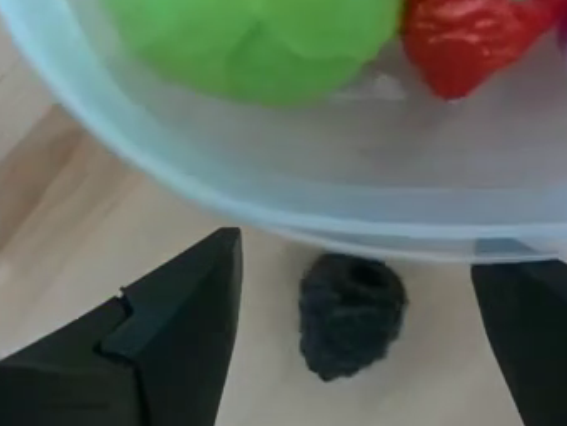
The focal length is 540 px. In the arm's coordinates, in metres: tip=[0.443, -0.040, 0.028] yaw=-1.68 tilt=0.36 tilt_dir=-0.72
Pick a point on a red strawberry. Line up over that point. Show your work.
Red strawberry: pixel (474, 27)
Where the gripper would land: (345, 242)
Offset right in the picture ≈ 0.017 m
Offset up in the picture ≈ 0.042 m
Picture right, in the arm's axes = (cos(yaw), sin(yaw)) = (cos(-1.68), sin(-1.68)) = (-0.109, -0.994)
Picture up, in the arm's axes = (-sin(yaw), cos(yaw)) = (0.994, -0.109)
Move = offset right × picture right + offset up × picture up = 0.017 × (-0.109, -0.994) + 0.042 × (0.994, -0.109) = (0.040, -0.021) m
New position = tip + move = (0.443, -0.040) + (0.040, -0.021) = (0.483, -0.061) m
Distance to move = √(0.040² + (-0.021)²) = 0.045 m
Lined up to begin with (within 0.02 m)? 0.045 ≥ 0.02, so no
